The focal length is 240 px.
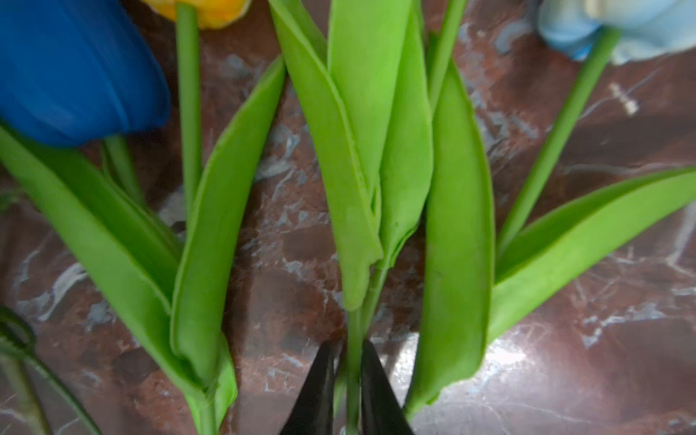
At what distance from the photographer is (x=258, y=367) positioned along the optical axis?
101mm

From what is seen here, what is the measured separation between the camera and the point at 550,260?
6.8cm

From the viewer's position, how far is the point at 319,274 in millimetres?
93

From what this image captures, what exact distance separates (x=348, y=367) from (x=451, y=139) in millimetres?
84

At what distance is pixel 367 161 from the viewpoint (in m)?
0.066

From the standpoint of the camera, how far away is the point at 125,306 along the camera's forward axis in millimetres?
73

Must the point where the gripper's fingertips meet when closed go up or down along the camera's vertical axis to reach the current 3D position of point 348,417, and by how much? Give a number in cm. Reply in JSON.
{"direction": "down", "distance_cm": 2.6}

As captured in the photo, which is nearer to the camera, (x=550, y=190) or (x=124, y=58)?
(x=124, y=58)

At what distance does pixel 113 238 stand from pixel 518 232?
0.119m

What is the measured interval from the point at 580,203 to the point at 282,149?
9.2 centimetres

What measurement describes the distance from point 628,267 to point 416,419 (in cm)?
9.6

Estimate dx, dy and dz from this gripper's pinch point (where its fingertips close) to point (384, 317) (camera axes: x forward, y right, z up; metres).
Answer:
(0.001, 0.015, 0.014)

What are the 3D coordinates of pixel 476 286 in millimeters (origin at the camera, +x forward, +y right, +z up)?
(68, 36, -18)

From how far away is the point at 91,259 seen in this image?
6.9 centimetres

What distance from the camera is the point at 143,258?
74 millimetres

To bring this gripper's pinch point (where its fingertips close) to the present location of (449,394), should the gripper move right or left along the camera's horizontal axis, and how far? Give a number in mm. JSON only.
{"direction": "right", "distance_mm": 43}

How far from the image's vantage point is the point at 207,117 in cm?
8.5

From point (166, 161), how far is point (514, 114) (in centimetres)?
12.2

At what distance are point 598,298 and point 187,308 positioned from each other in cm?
14.3

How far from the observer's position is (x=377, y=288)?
8.9 cm

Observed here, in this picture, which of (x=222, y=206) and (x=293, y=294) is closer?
(x=222, y=206)

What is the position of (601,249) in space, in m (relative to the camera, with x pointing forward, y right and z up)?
(0.069, 0.072, -0.009)

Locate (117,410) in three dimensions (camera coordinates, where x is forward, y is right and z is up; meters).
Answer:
(0.108, -0.102, -0.080)

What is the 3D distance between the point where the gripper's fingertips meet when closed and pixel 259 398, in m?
0.044

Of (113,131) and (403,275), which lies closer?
(113,131)
